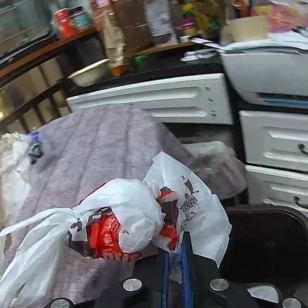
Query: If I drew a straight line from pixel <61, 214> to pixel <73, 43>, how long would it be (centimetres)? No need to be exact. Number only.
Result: 131
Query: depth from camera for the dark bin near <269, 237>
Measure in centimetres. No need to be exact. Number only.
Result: 41
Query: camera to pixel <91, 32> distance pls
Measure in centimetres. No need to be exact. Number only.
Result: 114
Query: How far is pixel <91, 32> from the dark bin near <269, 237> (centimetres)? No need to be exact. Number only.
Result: 125
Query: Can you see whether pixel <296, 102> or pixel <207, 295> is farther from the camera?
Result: pixel <296, 102>
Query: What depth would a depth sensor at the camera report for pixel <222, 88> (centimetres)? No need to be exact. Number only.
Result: 58
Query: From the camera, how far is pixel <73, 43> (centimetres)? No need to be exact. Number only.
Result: 115
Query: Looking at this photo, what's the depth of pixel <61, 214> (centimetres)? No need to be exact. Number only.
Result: 10
